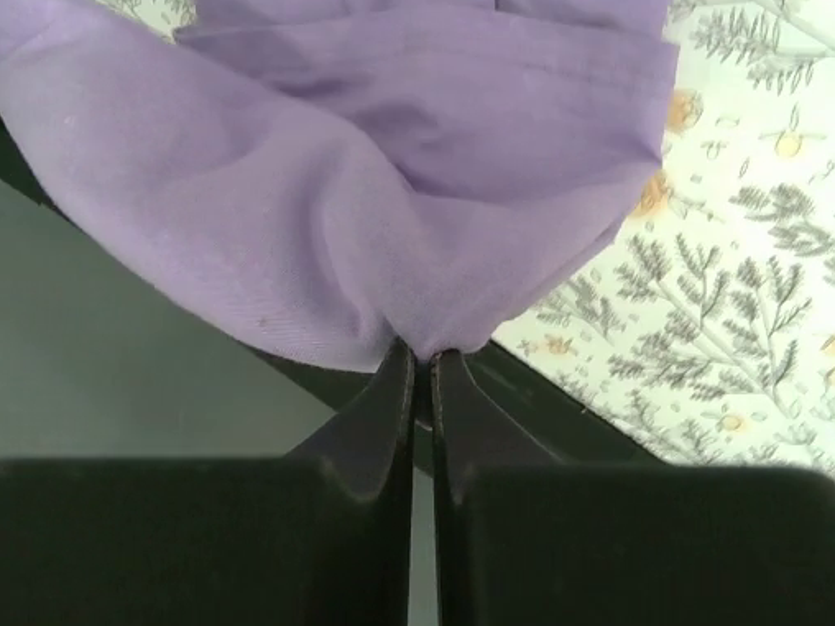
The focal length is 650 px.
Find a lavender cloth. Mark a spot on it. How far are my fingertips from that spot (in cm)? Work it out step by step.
Where the fingertips would meet: pixel (425, 345), depth ≈ 14.9 cm
Lavender cloth: pixel (400, 124), depth ≈ 28.0 cm
Ahead = object depth - fingertip depth = 28.0 - 14.9 = 13.1 cm
Right of the fingertips ≈ -1.2 cm
Down from the fingertips ≈ -7.9 cm
Total distance = sqrt(ahead^2 + right^2 + down^2) = sqrt(13.1^2 + (-1.2)^2 + (-7.9)^2) = 15.3 cm
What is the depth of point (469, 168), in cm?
26.7
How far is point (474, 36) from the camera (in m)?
0.26
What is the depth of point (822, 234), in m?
0.27
